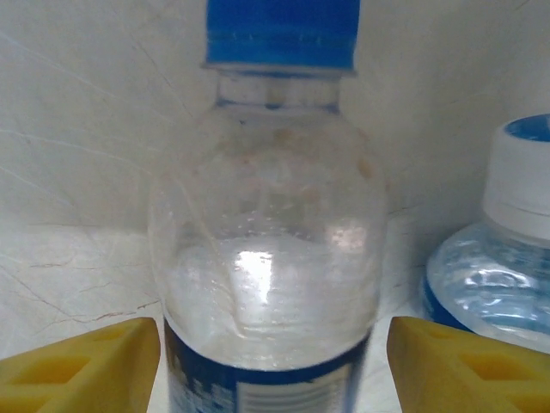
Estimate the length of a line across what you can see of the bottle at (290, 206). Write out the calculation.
Real span ≈ 8.0 cm
Edge pixels: (149, 206), (386, 206)
Span in the image = 386 - 149 = 237 px
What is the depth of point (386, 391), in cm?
15.5
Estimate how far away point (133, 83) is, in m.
0.097
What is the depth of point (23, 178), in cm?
10.8
